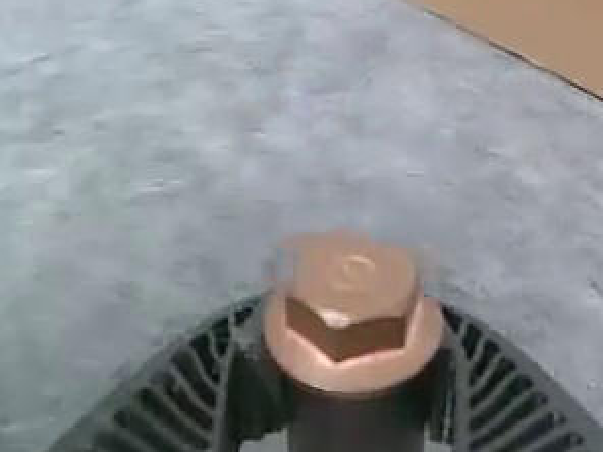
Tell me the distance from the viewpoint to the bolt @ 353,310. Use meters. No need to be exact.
0.11 m.
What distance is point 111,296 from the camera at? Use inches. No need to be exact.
10 in.
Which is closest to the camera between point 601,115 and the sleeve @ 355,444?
The sleeve @ 355,444.
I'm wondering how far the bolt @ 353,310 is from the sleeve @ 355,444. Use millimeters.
21 mm.
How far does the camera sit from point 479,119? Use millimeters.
296 mm.
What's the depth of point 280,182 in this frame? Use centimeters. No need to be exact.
28 cm.
